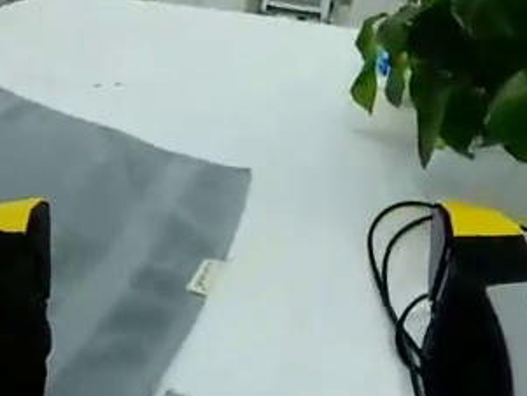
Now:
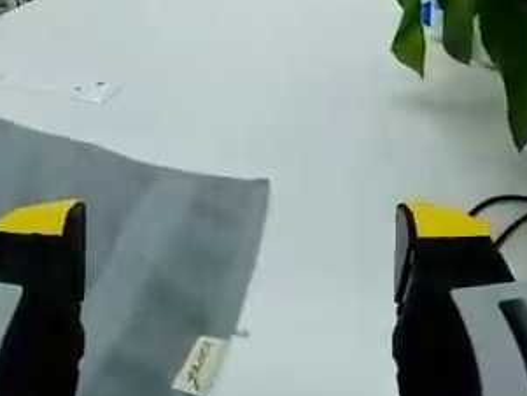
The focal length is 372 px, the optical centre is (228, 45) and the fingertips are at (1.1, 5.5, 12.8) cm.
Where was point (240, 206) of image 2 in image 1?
[230, 183]
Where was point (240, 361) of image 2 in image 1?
[230, 276]
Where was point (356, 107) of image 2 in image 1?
[317, 129]
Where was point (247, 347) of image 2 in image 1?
[235, 267]
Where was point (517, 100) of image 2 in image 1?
[425, 136]
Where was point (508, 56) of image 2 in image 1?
[424, 106]
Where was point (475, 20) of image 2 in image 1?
[407, 79]
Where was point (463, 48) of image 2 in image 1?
[397, 96]
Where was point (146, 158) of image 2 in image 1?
[160, 145]
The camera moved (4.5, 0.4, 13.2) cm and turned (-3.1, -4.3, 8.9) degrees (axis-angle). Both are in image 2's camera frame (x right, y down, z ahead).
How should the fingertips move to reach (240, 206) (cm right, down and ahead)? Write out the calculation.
In image 1: (230, 183)
Lens distortion: large, but it has little effect on this depth
With the camera's turn undone = (230, 183) rotated by (3.1, 4.3, -8.9) degrees = (277, 157)
Shift in y = 157 - 206 = -49 px
Pixels from centre = 157 - 45 = 112 px
Depth = (focal length * move down - pixels from centre * move ahead) / shift = (372 * 0.4 - 112 * 13.2) / (-49) = (148.8 - 1478.4) / (-49) = -1329.6 / (-49) = 27.1 cm
Right of the camera: about 0.9 cm
Down from the camera: about 12.6 cm
From the fingertips = (right, down, depth) - fingertips = (0.9, 12.6, 27.1) - (1.1, 5.5, 12.8) = (-0.2, 7.1, 14.3) cm
Between the fingers? no
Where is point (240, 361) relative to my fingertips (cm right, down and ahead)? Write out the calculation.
In image 1: (230, 276)
Lens distortion: too large to triangulate
Depth by eye: about 14.7 cm
Right of the camera: about 0.6 cm
Down from the camera: about 17.2 cm
From the fingertips = (right, down, depth) - fingertips = (0.6, 17.2, 14.7) - (1.1, 5.5, 12.8) = (-0.5, 11.7, 1.9) cm
Between the fingers? no
